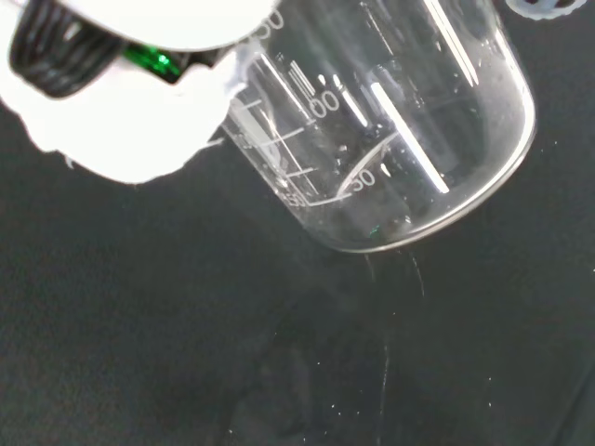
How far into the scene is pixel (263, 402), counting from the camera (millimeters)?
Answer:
275 mm
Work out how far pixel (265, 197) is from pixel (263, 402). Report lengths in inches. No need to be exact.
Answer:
4 in
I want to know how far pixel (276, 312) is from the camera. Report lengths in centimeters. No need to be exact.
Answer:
28 cm
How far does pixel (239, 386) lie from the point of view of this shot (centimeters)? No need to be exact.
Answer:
27 cm
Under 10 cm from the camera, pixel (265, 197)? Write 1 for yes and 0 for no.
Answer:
0
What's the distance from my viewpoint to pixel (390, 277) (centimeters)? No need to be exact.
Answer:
31 cm
